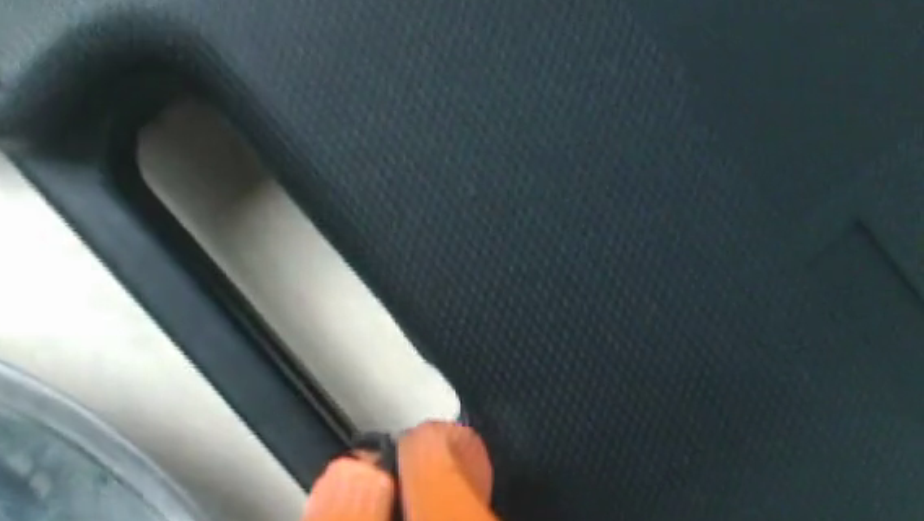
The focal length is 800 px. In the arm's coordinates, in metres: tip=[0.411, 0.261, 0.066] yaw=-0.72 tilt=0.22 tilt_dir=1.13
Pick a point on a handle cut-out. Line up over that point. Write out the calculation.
Handle cut-out: pixel (290, 285)
Going straight down, the gripper lands at: (413, 356)
Error right in the image ≈ -0.031 m
Error up in the image ≈ 0.017 m
Image right, in the arm's axes = (cos(yaw), sin(yaw)) = (cos(-0.72), sin(-0.72)) = (0.752, -0.659)
Image up, in the arm's axes = (-sin(yaw), cos(yaw)) = (0.659, 0.752)
Move = error right · image right + error up · image up = -0.031 · (0.752, -0.659) + 0.017 · (0.659, 0.752) = (-0.012, 0.033) m
Goal = tip + move = (0.411, 0.261) + (-0.012, 0.033) = (0.399, 0.294) m
Distance to move = √((-0.012)² + 0.033²) = 0.035 m
Lined up before moving (within 0.02 m)? 0.035 ≥ 0.02, so no
